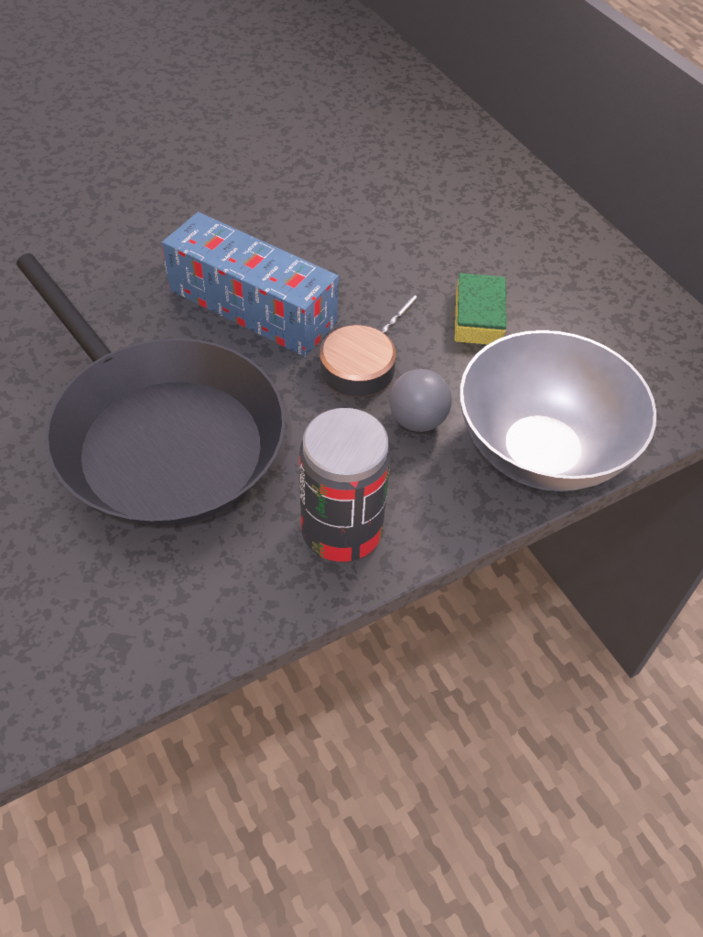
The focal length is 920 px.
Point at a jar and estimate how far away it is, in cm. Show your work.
Pixel: (343, 483)
Opposite edges: (300, 484), (387, 484)
Size in pixels = 387 − 300 = 87 px
Physical size ≈ 7.7 cm
Depth = focal length × physical size / size in pixels = 920 × 7.7 / 87 = 81.4 cm
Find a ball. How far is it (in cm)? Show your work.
Pixel: (420, 400)
Opposite edges: (398, 378), (442, 422)
Size in pixels = √((442 − 398)² + (422 − 378)²) = 62 px
Physical size ≈ 6.5 cm
Depth = focal length × physical size / size in pixels = 920 × 6.5 / 62 = 96.5 cm
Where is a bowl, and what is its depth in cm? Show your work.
Pixel: (556, 409)
Opposite edges: (462, 410), (655, 410)
Size in pixels = 655 − 462 = 193 px
Physical size ≈ 19.3 cm
Depth = focal length × physical size / size in pixels = 920 × 19.3 / 193 = 92.0 cm
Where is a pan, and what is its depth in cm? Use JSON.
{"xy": [158, 422], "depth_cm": 98.3}
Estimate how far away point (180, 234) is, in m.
1.062
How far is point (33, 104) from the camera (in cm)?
134.2
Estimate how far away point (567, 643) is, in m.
1.667
